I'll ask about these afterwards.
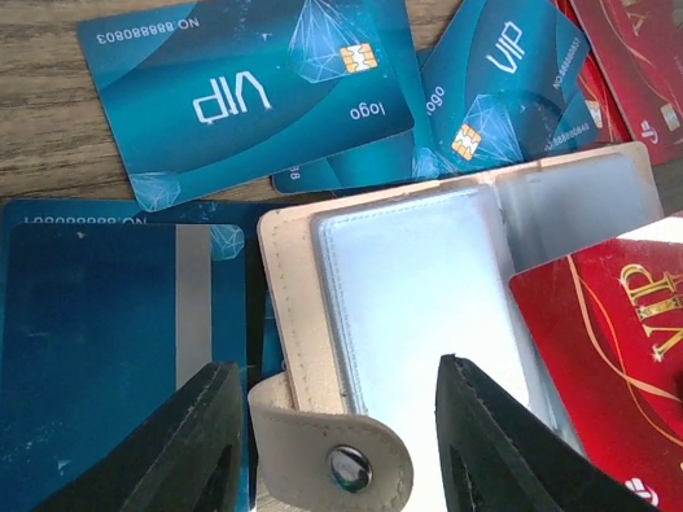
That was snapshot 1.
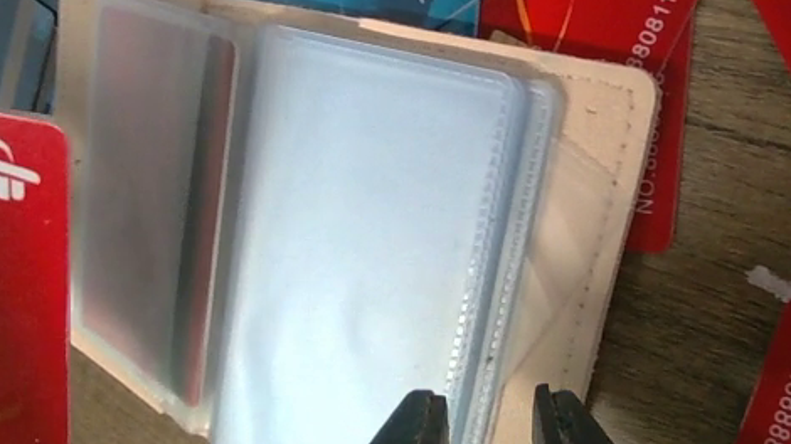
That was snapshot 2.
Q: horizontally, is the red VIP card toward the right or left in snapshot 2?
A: left
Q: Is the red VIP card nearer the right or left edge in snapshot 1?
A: right
